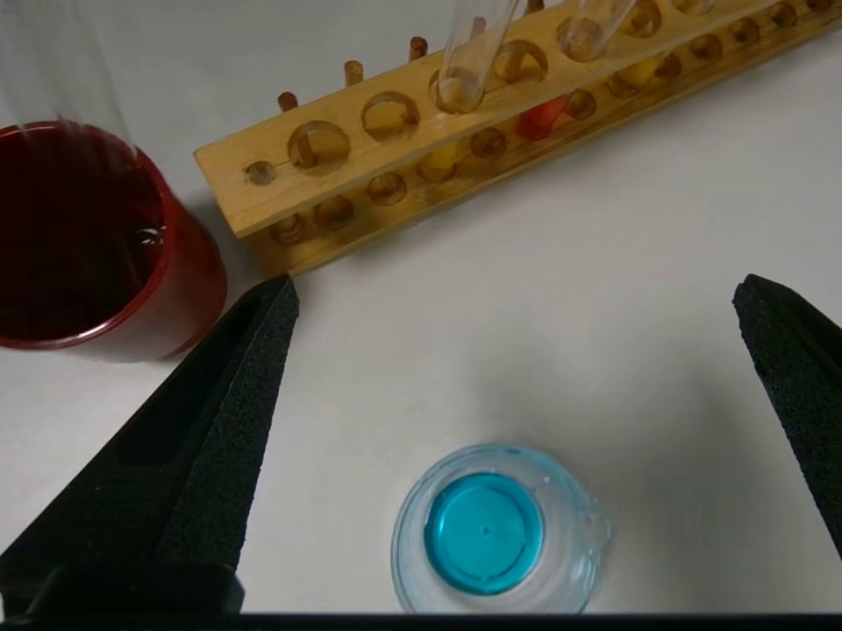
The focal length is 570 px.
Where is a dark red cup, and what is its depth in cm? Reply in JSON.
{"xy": [180, 280], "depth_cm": 21.0}
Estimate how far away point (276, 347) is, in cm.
11.2
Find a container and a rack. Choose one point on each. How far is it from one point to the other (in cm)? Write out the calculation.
Container: at (569, 526), depth ≈ 28.0 cm
Rack: at (359, 152), depth ≈ 21.3 cm
Gap across the image ≈ 19.0 cm
Depth gap = 28.0 - 21.3 = 6.7 cm
Distance = √(gap across the image² + depth gap²) = √(19.0² + 6.7²) = 20.1 cm
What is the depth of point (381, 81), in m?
0.22
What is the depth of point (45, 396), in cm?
26.4
